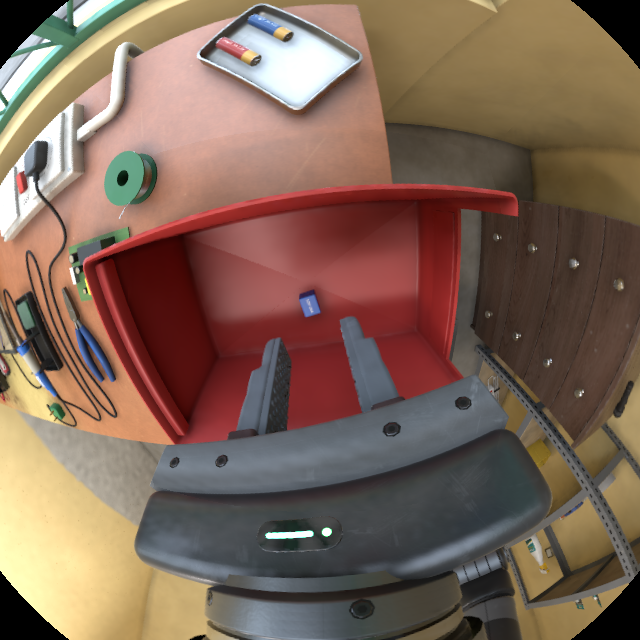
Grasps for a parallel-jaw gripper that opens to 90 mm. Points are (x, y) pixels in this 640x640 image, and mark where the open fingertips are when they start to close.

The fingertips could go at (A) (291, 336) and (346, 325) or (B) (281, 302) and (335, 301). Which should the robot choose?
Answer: B

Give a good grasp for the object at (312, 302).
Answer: [[290, 307], [328, 295]]

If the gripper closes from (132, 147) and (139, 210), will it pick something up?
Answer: Yes

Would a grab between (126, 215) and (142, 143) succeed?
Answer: Yes

